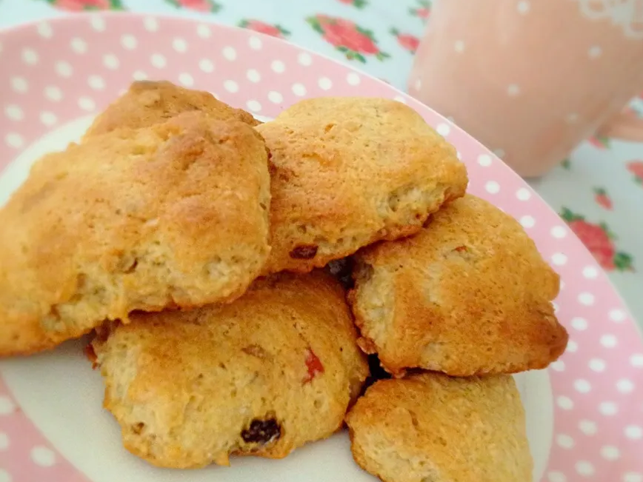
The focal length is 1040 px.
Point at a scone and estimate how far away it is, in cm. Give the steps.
Pixel: (234, 374)
Endpoints: (105, 405), (356, 345)
Size in pixels = √((356 − 105)² + (405 − 345)²) = 258 px
Real size ≈ 6.5 cm
Distance = focal length × real size ÷ size in pixels = 1040 × 6.5 ÷ 258 = 26.2 cm
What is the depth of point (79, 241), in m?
0.24
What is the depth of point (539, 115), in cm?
36.2
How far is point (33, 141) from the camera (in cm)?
29.0
